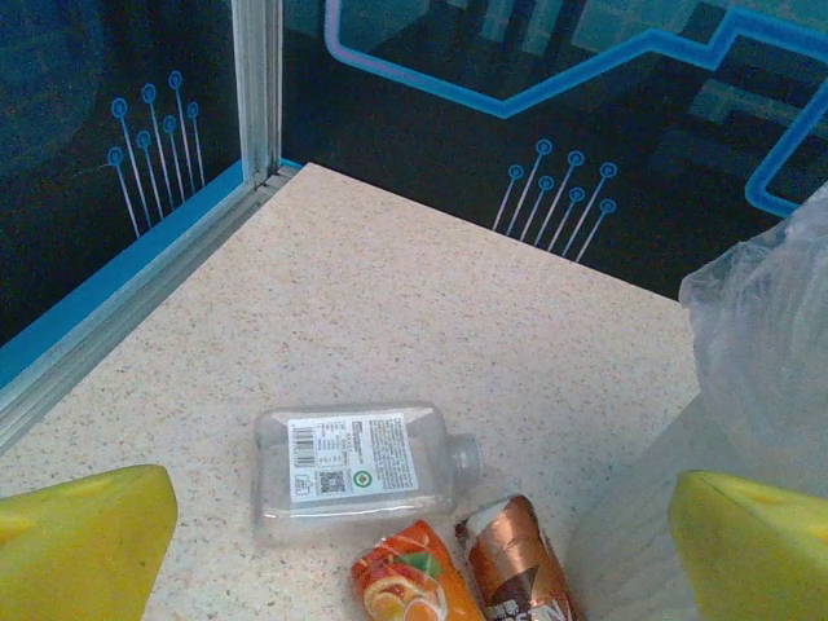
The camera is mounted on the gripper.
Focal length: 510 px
Operator: Along the image's horizontal axis, which side of the brown-label bottle at [518, 569] do the jaws fall on?
(a) left
(b) right
Robot: a
Operator: Would the gripper's fingertips need to travel more than 18 cm in a straight line to reach the orange-label bottle at [401, 582]?
(a) Yes
(b) No
Robot: a
Operator: up or down in the image to move the gripper away from the brown-label bottle at [518, 569]?
(a) up
(b) down
Robot: a
